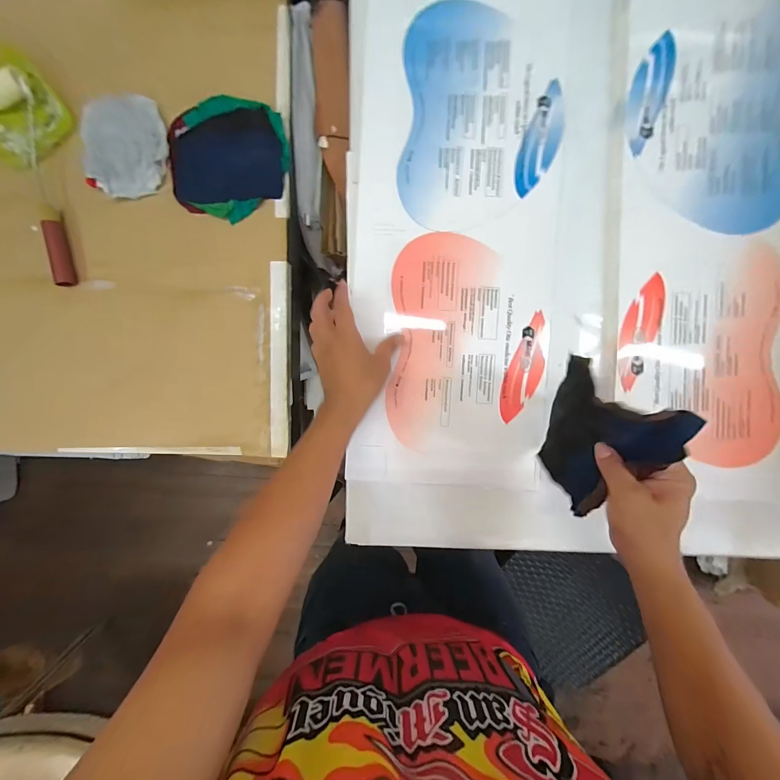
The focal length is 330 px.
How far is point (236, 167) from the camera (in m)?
0.50
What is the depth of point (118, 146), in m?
0.50
